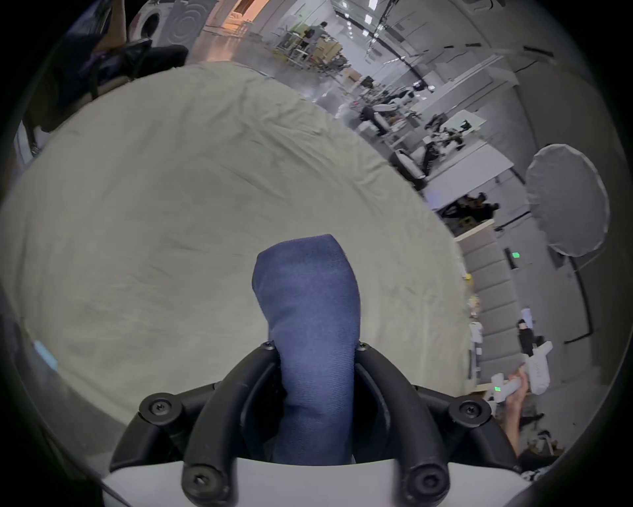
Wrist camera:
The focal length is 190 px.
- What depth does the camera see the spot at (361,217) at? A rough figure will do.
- around 49 cm
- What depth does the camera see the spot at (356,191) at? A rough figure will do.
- around 54 cm
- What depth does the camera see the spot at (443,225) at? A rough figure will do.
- around 117 cm
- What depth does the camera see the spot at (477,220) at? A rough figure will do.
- around 328 cm
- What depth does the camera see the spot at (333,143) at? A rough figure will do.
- around 61 cm
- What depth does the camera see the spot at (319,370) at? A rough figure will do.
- around 7 cm
